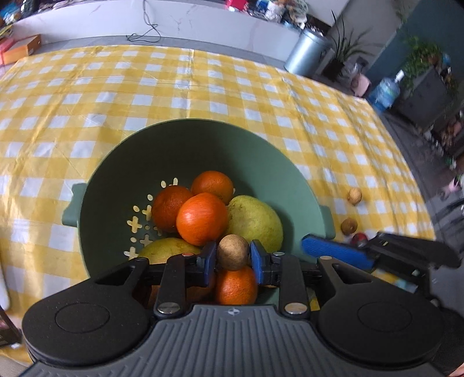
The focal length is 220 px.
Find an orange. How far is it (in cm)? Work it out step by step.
Position in the image: (213, 182)
Edges: (194, 179), (233, 191)
Apparent size = sqrt((233 - 194)^2 + (191 - 179)^2) = 41 px
True size ≈ 4.1 cm
Depth = focal length * true size / apparent size = 220 * 4.1 / 41 = 22.0 cm
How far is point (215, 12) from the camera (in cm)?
112.6
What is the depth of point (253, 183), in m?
0.24
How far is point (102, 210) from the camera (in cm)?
14.9
